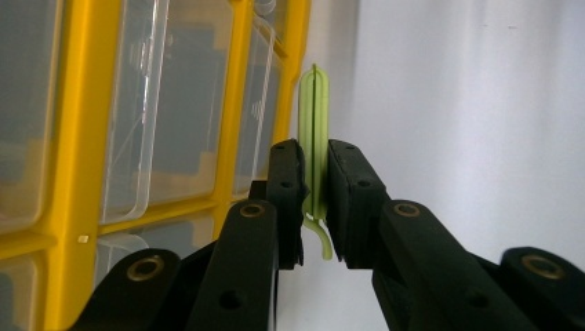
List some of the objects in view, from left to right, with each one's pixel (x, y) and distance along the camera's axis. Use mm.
clear plastic bin: [184, 236]; 159 mm
clear plastic bin: [264, 71]; 211 mm

